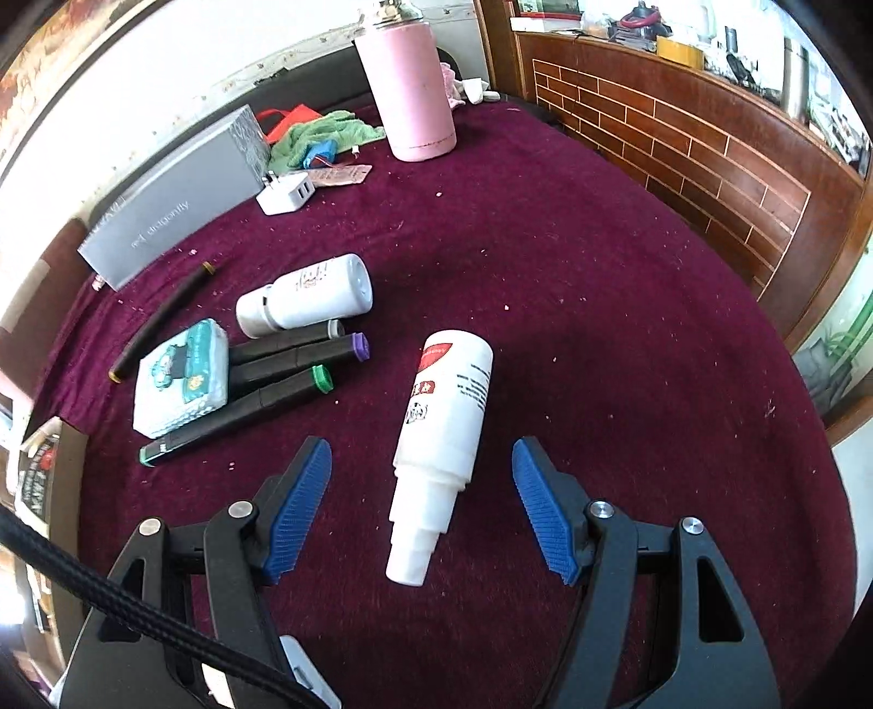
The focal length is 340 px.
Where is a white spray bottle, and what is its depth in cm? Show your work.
Position in the image: (444, 448)
Opposite edges: (395, 449), (473, 467)
Size in the image = √((473 - 395)² + (467 - 449)²) = 80 px
Actual size ≈ 2.8 cm
Depth = focal length · actual size / size in the image = 340 · 2.8 / 80 = 11.9 cm
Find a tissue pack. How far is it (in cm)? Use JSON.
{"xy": [183, 377], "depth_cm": 15.0}
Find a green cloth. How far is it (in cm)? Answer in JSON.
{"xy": [322, 134], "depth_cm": 35.4}
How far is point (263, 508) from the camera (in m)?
0.07
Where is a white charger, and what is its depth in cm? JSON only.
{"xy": [286, 194], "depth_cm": 26.4}
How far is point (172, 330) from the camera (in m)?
0.23
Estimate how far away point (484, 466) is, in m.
0.13
